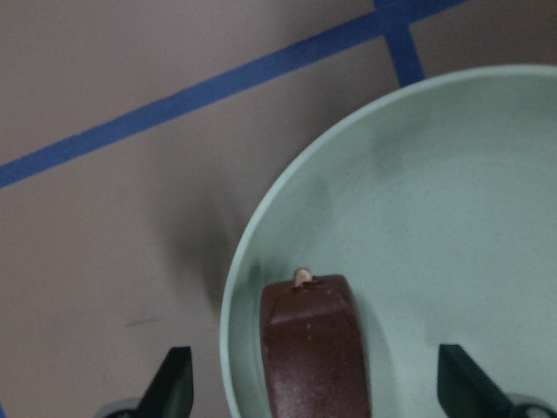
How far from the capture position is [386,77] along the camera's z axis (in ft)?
0.523

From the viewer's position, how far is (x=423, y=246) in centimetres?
16.2

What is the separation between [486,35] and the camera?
0.502 feet

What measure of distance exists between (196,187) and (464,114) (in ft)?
0.360

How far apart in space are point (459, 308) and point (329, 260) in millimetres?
55

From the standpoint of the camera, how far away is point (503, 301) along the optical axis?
16.0 centimetres

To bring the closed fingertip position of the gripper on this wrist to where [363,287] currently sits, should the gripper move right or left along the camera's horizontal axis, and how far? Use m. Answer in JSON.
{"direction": "right", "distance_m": 0.022}

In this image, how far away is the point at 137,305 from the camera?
0.184 metres

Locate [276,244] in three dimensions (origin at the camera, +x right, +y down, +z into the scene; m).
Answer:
(-0.002, 0.014, 0.158)

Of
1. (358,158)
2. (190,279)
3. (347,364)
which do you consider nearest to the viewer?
(347,364)

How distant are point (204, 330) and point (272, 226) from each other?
0.063 meters

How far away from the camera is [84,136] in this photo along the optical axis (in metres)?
0.179

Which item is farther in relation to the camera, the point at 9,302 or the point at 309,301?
the point at 9,302

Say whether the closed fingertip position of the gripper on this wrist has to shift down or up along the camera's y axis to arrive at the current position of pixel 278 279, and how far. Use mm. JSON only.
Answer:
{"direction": "up", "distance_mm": 29}

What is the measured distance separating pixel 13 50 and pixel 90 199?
0.075 meters

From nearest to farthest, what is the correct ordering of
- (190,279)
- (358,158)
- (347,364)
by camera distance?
(347,364)
(358,158)
(190,279)

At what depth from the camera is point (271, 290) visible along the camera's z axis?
142mm

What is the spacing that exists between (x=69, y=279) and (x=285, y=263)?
0.104 meters

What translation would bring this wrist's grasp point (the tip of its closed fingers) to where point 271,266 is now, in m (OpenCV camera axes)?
(-0.016, -0.035, 0.001)

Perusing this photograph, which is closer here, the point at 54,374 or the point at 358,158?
the point at 358,158

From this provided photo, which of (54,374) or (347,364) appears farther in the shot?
(54,374)

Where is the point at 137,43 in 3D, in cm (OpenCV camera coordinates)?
(-6.2, -7.1, 17.2)

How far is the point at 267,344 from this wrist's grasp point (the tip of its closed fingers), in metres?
0.035

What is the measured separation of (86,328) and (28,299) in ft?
0.106

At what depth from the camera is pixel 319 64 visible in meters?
0.162

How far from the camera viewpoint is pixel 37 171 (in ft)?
0.605

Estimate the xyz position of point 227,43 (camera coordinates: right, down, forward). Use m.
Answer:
(-0.023, -0.068, 0.167)
